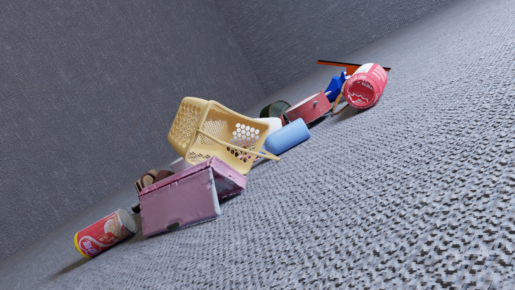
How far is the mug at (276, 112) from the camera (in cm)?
114.3
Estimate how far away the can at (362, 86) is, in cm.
80.1
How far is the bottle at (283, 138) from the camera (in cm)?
80.4
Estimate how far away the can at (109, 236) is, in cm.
84.0
